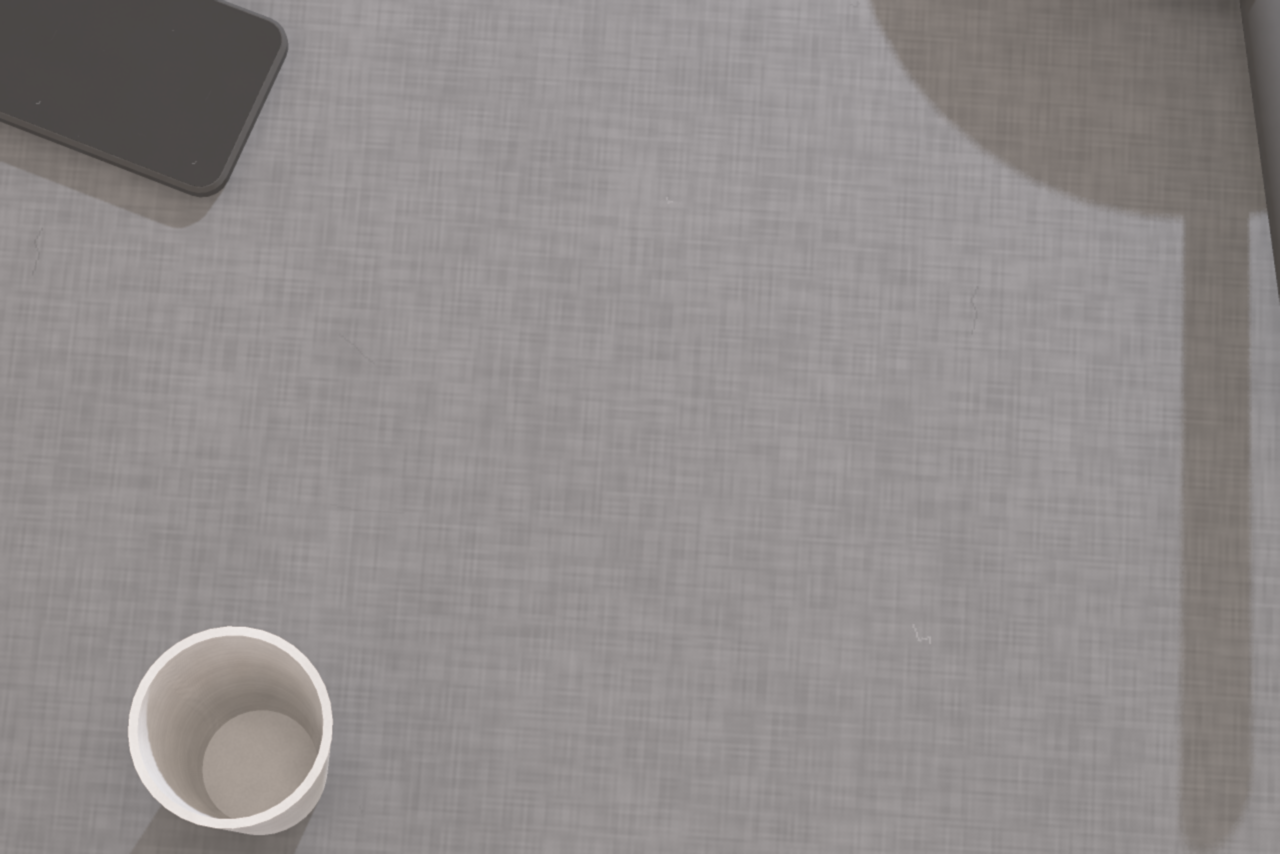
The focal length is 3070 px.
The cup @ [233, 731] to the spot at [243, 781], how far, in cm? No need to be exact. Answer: 2
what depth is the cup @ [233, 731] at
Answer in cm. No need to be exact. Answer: 111
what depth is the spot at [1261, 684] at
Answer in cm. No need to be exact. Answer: 112
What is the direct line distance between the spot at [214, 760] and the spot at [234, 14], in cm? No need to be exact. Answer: 29
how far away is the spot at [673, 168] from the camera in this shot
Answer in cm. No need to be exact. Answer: 117
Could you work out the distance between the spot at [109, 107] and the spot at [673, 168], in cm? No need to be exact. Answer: 22
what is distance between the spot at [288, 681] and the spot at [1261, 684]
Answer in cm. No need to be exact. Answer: 35
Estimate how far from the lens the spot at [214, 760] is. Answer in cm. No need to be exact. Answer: 111
